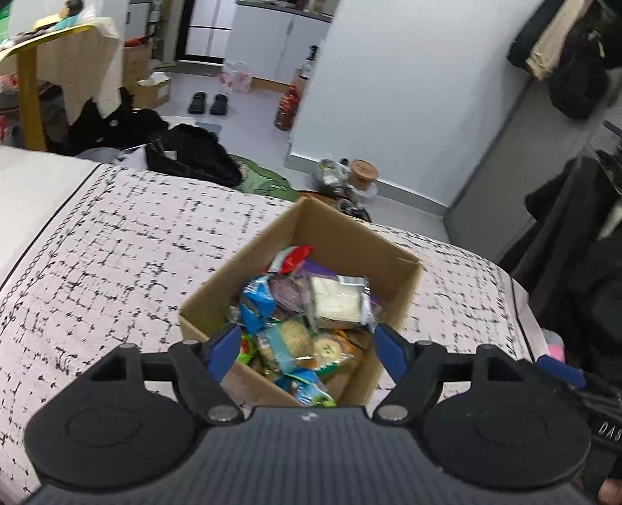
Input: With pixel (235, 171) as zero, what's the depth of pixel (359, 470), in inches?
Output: -41.5
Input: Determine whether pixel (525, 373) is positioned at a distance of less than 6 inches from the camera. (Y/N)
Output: Y.
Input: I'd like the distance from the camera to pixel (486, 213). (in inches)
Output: 46.1
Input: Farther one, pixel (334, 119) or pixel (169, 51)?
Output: pixel (169, 51)
